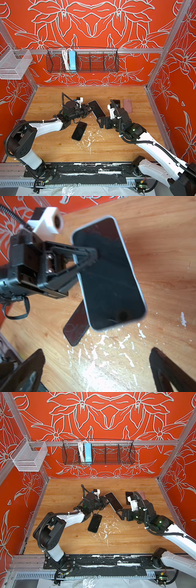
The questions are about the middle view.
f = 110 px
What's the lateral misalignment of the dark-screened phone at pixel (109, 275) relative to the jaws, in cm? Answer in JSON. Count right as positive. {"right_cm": 1.7}
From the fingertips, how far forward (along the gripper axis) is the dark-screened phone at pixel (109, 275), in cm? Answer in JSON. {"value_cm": 7.9}
